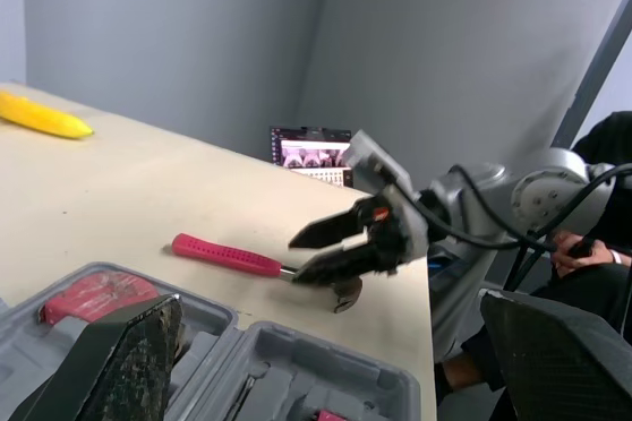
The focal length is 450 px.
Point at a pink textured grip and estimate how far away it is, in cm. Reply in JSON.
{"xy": [185, 245], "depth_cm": 39.4}
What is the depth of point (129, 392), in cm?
7.3
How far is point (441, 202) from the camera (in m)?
0.355
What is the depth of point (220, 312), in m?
0.300
